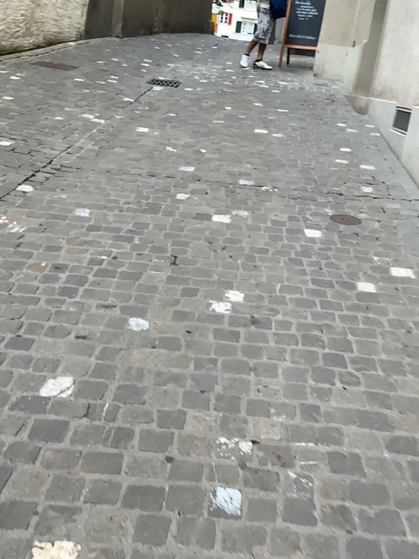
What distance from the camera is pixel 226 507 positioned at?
5.60 feet

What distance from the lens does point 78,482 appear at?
5.73 feet

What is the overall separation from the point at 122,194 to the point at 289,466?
2374 millimetres

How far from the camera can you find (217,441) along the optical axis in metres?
1.95

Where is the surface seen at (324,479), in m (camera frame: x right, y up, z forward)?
(0.31, -0.54, 1.83)

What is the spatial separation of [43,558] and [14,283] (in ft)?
4.81

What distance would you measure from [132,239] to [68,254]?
0.35 meters

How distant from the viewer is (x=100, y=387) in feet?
7.05

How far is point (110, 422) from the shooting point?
199cm

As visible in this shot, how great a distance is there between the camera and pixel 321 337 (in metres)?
2.56

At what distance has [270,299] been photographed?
2819mm

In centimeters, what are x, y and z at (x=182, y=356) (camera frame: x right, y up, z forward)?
(-9, -27, 237)

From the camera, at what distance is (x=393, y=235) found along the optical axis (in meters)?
3.63

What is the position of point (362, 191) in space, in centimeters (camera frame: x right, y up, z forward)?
(100, 57, 437)

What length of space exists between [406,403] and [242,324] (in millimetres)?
694

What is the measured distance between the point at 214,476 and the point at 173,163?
3.05m

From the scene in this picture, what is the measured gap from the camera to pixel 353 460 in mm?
1920
